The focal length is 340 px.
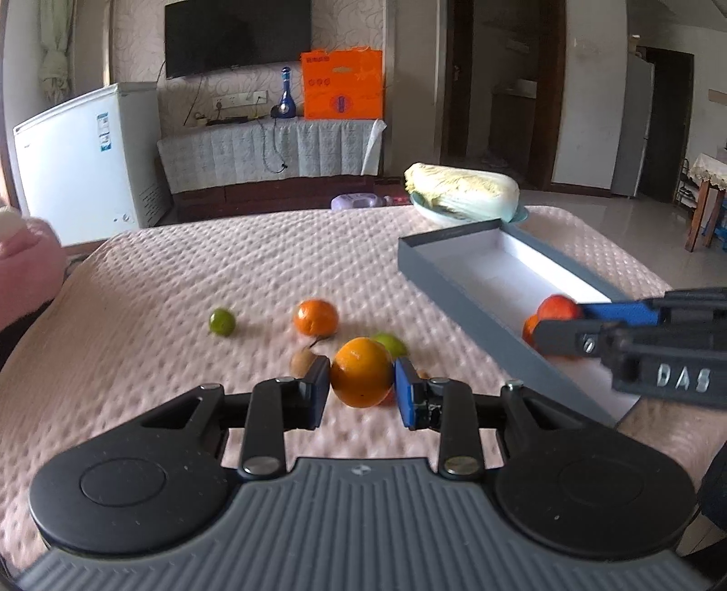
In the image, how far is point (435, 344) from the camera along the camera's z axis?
11.94 inches

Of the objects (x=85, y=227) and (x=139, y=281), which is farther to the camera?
(x=85, y=227)

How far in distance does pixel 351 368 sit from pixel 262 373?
0.14m

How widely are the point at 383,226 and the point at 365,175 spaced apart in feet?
4.52

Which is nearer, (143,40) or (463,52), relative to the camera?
(143,40)

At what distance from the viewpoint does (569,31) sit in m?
1.68

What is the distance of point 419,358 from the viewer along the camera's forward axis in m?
0.29

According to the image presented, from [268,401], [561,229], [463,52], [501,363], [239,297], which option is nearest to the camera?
[268,401]

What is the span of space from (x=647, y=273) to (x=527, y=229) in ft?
0.77

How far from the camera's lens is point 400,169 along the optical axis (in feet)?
7.23

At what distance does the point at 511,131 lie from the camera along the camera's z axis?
2930mm

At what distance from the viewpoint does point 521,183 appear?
8.579 ft

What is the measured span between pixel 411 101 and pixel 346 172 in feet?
2.39

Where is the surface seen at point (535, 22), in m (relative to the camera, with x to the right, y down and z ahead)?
(1.933, -2.928, 2.550)

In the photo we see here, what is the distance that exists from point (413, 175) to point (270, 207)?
4.573 ft

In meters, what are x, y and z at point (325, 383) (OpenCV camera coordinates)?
(-0.016, 0.041, 0.139)

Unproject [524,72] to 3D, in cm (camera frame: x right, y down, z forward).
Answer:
(177.8, -233.8, 289.0)

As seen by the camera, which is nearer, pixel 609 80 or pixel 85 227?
pixel 85 227

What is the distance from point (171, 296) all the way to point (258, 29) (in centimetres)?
196.7

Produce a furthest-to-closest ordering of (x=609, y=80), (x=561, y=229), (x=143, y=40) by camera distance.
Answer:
(x=609, y=80) → (x=143, y=40) → (x=561, y=229)

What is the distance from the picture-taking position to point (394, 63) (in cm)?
180.7

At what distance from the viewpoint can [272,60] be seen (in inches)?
65.32

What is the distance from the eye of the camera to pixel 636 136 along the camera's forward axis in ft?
7.39
